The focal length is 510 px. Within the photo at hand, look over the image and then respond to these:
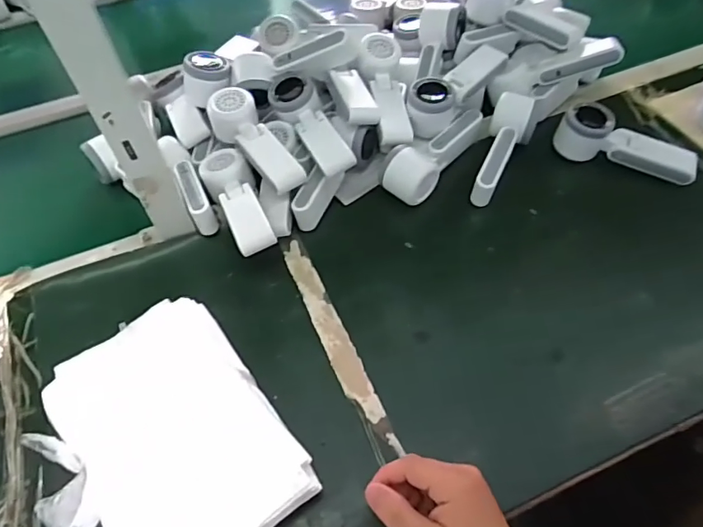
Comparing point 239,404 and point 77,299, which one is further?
point 77,299

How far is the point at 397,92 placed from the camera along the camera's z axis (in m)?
0.659

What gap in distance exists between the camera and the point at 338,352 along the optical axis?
1.680 feet

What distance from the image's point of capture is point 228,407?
0.450 m

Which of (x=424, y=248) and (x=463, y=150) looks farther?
(x=463, y=150)

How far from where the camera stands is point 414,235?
0.589 m

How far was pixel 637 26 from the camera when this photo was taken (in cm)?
100.3

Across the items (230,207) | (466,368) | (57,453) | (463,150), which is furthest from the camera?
(463,150)

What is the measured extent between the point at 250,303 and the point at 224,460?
6.84 inches

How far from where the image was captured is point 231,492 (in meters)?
0.409

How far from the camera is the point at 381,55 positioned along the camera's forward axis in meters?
0.656

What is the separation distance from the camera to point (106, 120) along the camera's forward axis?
0.463m

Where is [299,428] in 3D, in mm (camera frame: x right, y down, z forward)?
(-48, 153, 470)

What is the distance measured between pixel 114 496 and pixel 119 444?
0.139ft

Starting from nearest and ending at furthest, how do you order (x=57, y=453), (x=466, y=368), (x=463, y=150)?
(x=57, y=453) < (x=466, y=368) < (x=463, y=150)

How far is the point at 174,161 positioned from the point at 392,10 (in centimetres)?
44.7

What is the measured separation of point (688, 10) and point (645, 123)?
1.452 feet

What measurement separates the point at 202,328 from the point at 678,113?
2.177 ft

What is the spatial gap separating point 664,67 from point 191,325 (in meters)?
0.750

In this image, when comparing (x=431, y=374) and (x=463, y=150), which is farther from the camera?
(x=463, y=150)

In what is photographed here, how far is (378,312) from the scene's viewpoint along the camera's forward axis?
1.811 ft

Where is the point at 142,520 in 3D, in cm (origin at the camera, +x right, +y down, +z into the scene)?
(-16.2, 19.9, 39.4)

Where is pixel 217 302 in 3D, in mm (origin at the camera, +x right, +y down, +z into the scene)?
(-144, 42, 549)
